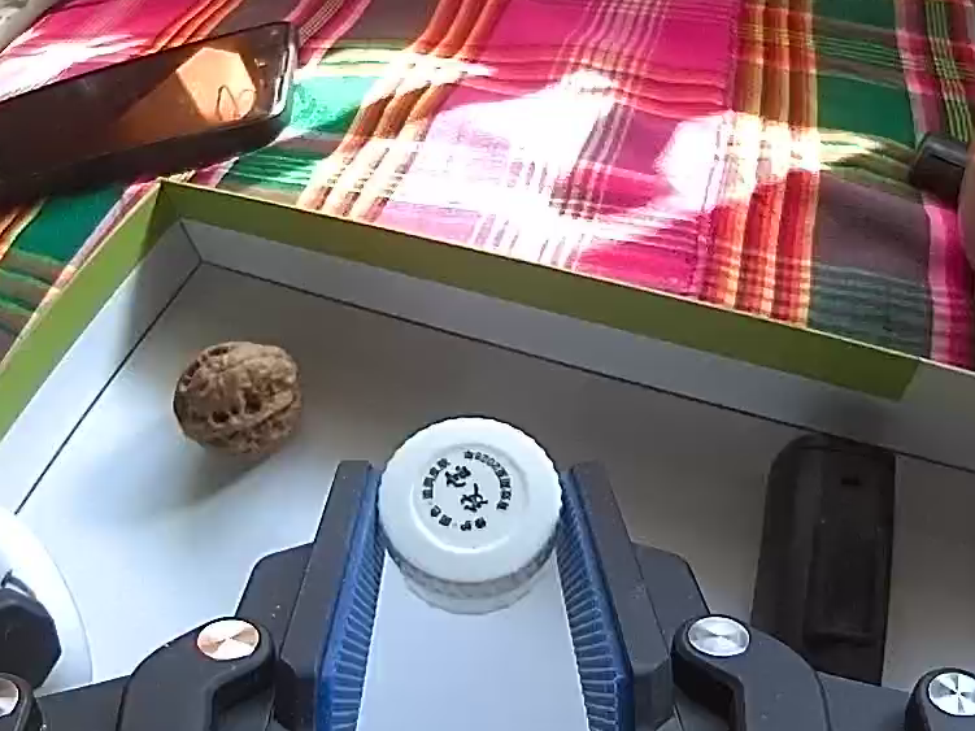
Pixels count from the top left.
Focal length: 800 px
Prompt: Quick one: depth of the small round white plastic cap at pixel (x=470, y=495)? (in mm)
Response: 112 mm.

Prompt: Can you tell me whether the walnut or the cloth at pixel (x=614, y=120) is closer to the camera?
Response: The walnut.

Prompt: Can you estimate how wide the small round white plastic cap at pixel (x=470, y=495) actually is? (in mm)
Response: 25 mm.

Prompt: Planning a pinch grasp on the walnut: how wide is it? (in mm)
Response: 30 mm.

